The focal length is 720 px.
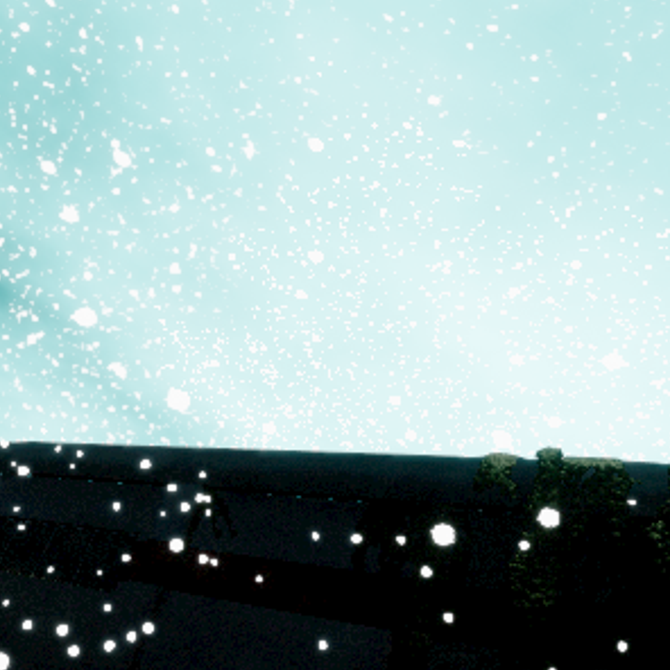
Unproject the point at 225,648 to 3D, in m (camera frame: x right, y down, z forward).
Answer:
(-2.19, 6.22, 13.64)

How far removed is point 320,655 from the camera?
12778 millimetres

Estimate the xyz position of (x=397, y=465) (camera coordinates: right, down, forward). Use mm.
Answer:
(1188, 2717, 14528)

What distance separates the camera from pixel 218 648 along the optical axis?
1371cm

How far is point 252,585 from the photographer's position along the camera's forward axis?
14335 mm

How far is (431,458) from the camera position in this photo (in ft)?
46.9

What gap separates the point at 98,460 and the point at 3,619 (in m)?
4.44

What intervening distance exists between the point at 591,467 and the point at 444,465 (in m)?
2.66

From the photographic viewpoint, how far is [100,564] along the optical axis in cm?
1659

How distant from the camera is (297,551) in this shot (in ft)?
47.3

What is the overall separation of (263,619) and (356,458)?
3.72 meters

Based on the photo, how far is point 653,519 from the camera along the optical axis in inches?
469

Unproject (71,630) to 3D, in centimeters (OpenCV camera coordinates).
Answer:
(-600, 676, 1550)

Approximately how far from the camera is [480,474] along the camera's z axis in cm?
1355

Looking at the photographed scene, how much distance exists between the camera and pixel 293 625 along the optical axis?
13.4m
